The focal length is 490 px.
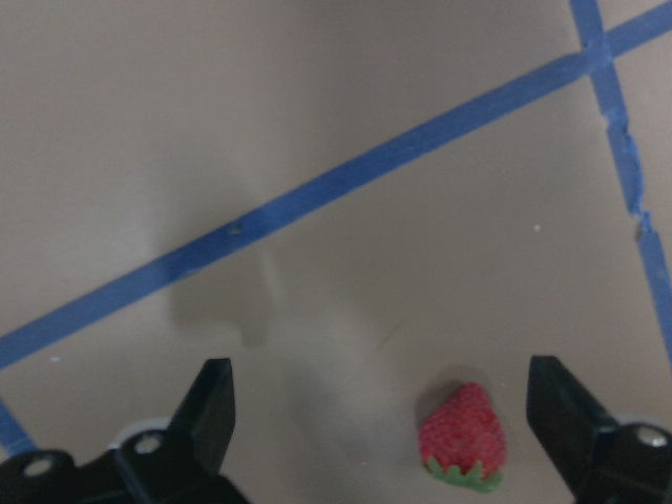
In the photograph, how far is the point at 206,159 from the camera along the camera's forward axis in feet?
0.51

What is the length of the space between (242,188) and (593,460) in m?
0.12

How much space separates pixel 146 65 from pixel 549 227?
14.9cm

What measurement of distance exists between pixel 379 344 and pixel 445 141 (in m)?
0.08

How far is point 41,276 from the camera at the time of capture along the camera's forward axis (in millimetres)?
156

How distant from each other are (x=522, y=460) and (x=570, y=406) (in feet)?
0.35

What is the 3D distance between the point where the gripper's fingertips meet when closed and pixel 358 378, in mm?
27

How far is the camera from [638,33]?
0.565 feet

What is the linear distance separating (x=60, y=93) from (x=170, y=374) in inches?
3.79

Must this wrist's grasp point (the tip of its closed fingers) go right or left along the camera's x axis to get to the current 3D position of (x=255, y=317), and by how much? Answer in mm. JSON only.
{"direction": "left", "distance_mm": 43}

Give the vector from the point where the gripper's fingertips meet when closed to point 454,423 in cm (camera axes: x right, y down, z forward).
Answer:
(2.8, 2.4, 1.7)

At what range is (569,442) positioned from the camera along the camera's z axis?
0.12 metres

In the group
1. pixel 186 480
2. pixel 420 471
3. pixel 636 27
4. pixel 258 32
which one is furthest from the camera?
pixel 420 471

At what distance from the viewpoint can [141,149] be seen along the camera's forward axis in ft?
0.50

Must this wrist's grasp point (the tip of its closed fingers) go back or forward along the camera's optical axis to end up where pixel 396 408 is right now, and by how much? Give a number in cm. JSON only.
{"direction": "forward", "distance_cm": 3.1}

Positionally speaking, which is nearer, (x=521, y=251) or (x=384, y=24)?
(x=384, y=24)

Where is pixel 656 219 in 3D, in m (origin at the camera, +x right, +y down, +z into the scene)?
(0.122, -0.012, 0.192)

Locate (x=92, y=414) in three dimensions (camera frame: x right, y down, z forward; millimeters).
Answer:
(-87, 57, 169)

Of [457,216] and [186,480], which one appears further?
[457,216]

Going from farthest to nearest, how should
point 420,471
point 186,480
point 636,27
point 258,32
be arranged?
point 420,471, point 636,27, point 258,32, point 186,480

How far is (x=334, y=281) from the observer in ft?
0.57

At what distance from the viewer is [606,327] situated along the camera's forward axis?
19.9 centimetres

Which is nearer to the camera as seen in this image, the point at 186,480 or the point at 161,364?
the point at 186,480

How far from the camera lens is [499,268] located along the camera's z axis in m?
0.18

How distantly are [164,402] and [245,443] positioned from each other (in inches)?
1.32

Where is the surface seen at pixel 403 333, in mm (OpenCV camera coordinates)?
(22, 31, 183)

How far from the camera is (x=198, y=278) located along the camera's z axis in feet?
0.54
